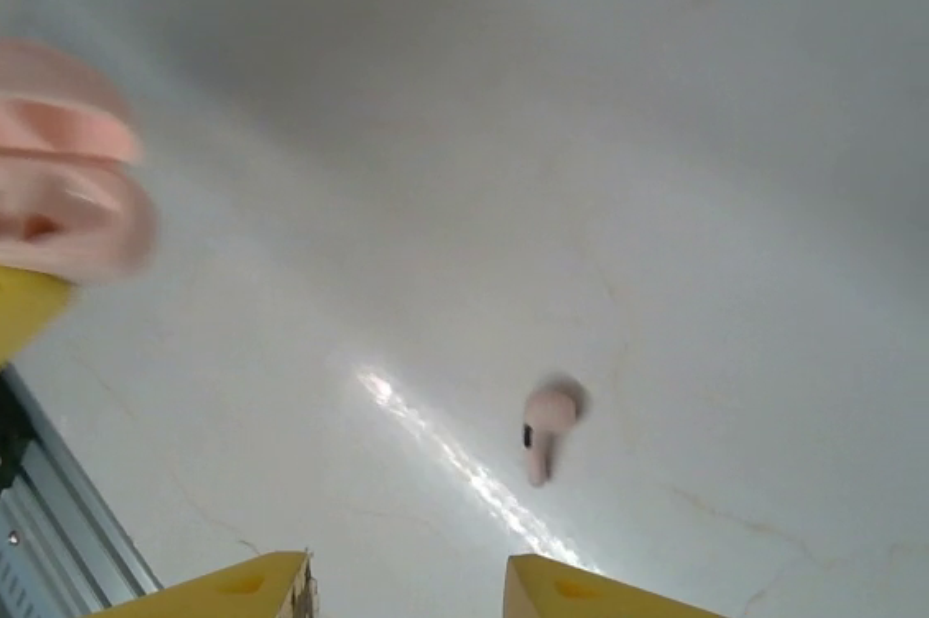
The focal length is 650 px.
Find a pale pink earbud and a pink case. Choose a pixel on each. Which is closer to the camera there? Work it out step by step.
Pale pink earbud: at (551, 413), depth ~ 21.1 cm
Pink case: at (25, 188), depth ~ 12.9 cm
Compare the depths: 12.9 < 21.1
Closer: pink case
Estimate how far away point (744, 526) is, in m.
0.185
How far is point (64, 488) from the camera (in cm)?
38.1
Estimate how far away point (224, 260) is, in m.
0.293
